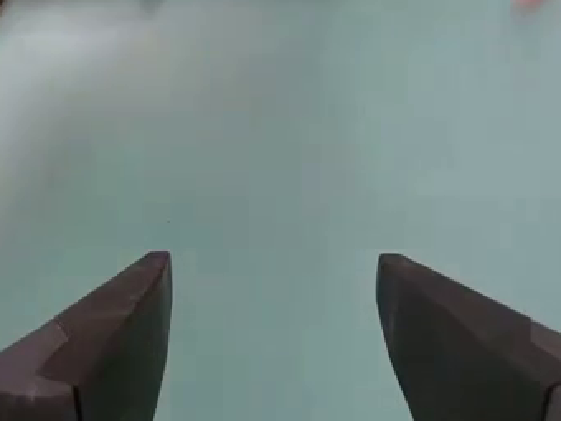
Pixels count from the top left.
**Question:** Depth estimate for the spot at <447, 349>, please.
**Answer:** About 8.3 cm from the camera.

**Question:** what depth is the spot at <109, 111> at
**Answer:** 42.2 cm from the camera.

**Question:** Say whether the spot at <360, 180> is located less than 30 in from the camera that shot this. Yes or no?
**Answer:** Yes.

